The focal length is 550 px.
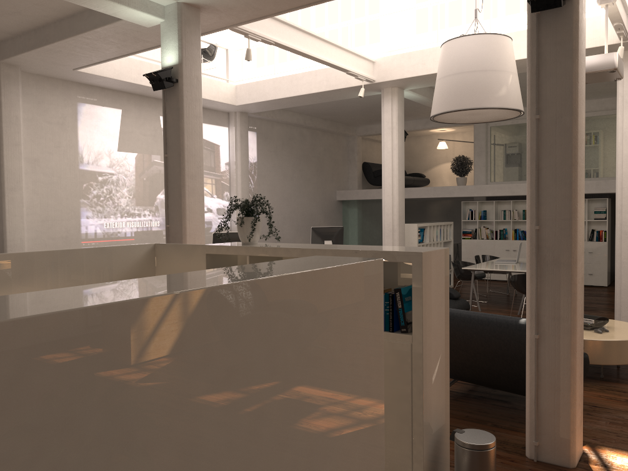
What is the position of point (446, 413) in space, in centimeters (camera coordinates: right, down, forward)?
(110, 147, 459)

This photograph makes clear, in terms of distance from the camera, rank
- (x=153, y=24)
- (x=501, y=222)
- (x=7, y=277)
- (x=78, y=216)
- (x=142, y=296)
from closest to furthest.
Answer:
(x=142, y=296)
(x=7, y=277)
(x=153, y=24)
(x=78, y=216)
(x=501, y=222)

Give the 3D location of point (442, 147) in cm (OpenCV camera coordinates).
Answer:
(495, -341, 2141)

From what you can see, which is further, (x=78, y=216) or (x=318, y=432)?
(x=78, y=216)

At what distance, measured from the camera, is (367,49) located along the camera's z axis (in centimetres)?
1323

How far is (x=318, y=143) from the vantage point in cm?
1896

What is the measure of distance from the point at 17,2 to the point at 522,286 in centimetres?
975

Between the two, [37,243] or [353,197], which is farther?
[353,197]

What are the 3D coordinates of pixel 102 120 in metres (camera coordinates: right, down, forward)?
(-4.62, -2.51, 12.10)

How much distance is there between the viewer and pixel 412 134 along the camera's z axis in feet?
74.3

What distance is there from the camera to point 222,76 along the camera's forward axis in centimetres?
1511

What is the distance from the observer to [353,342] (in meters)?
3.33

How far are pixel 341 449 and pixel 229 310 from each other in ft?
4.36

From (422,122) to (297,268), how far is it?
1680 centimetres

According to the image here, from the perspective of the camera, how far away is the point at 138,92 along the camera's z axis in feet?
41.4

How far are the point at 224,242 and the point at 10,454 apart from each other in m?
9.89

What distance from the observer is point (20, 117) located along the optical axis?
1030 centimetres

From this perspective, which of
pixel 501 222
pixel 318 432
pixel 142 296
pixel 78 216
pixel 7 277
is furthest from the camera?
pixel 501 222

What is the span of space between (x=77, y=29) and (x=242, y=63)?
19.8 ft

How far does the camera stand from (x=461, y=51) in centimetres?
800

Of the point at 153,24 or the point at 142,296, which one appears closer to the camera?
the point at 142,296

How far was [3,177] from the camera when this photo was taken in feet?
33.0

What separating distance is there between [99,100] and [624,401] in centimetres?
1110
